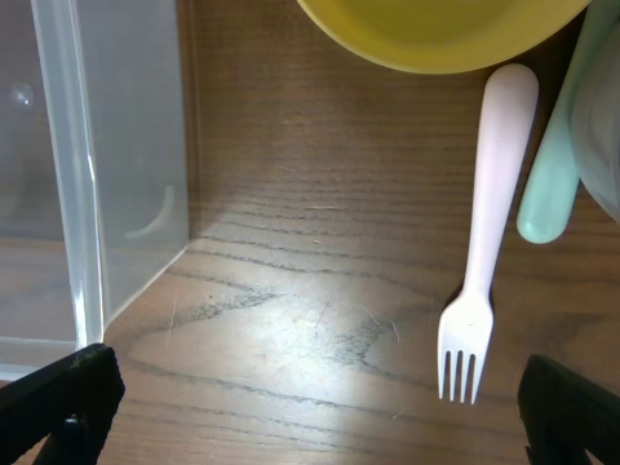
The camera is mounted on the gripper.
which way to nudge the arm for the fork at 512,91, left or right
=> Right
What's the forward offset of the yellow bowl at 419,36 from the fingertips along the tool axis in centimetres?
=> 12.4 cm
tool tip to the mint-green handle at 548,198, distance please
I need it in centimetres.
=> 14.3 cm
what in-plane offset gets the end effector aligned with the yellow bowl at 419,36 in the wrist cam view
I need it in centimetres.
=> Right: 4.4 cm / up: 7.2 cm
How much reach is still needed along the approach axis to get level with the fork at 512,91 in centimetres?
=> 11.1 cm
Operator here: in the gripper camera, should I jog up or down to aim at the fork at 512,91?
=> Up
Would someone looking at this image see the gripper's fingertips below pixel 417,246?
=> Yes
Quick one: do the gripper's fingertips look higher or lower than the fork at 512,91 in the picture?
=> Lower
